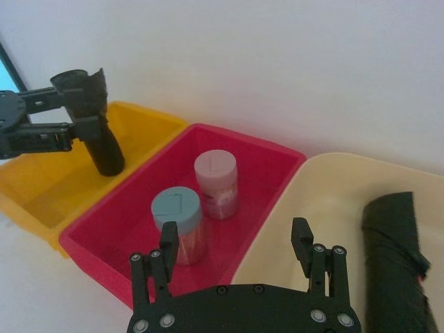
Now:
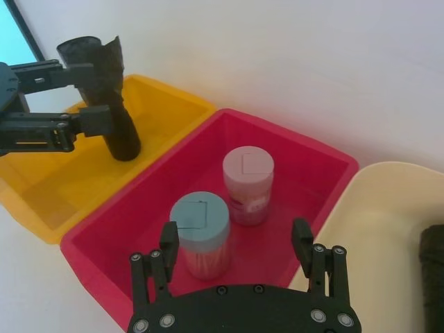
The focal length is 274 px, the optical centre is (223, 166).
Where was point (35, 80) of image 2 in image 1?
[36, 103]
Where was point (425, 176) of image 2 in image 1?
[357, 161]
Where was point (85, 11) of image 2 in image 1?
[69, 50]
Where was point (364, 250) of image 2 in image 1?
[318, 229]
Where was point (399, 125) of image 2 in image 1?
[334, 123]
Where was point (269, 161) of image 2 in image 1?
[232, 158]
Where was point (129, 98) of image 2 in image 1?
[112, 121]
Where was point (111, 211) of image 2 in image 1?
[101, 211]
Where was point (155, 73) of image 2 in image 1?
[133, 99]
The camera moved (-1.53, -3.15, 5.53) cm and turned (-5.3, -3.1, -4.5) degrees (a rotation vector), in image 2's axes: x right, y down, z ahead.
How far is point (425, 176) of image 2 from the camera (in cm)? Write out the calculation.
In image 1: (357, 161)
Lens distortion: small
Corrected for the turn = (357, 161) rotated by (5.3, 3.1, 4.5) degrees = (377, 147)
Disparity in x = 377 − 425 = -48 px
Pixels from centre = 377 − 223 = 154 px
Depth = (focal length × move right − pixels from centre × move ahead) / disparity = (274 × (-1.53) − 154 × 5.53) / (-48) = (-419.22 − 851.62) / (-48) = -1270.84 / (-48) = 26.5 cm
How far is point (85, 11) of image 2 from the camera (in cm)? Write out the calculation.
In image 1: (69, 50)
Lens distortion: small
Corrected for the turn = (69, 50) rotated by (5.3, 3.1, 4.5) degrees = (92, 11)
Disparity in x = 92 − 85 = 7 px, too small to triangulate
Estimated depth ≈ 46.4 cm
